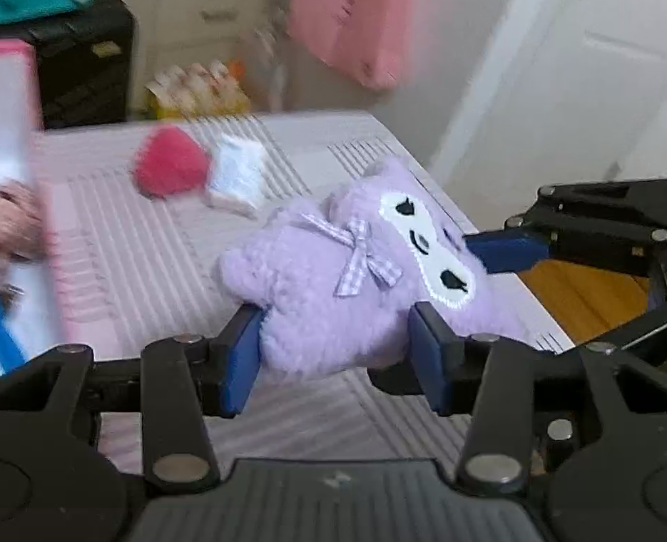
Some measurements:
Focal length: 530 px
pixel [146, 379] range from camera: 9 cm
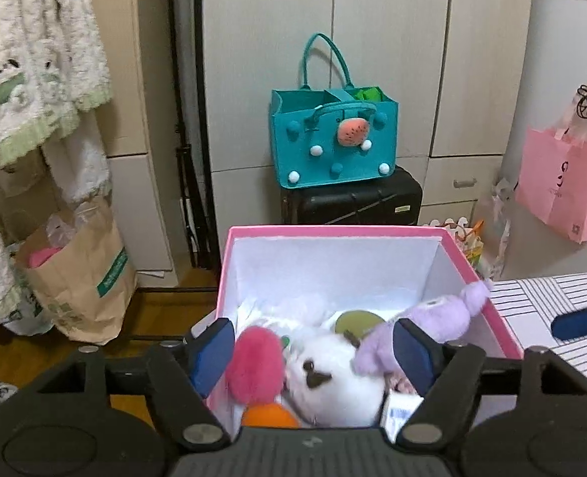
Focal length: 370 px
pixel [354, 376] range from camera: 25 cm
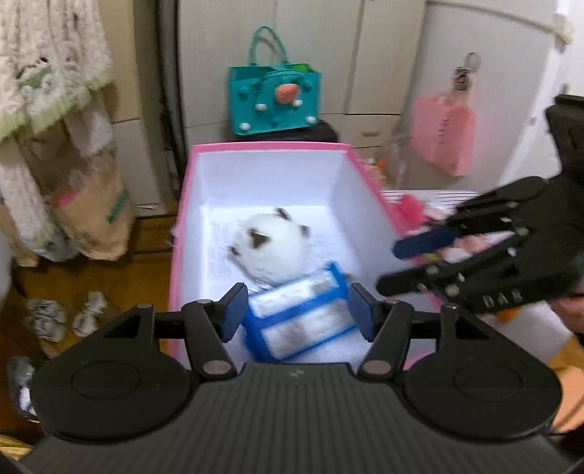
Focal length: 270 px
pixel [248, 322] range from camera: 25 cm
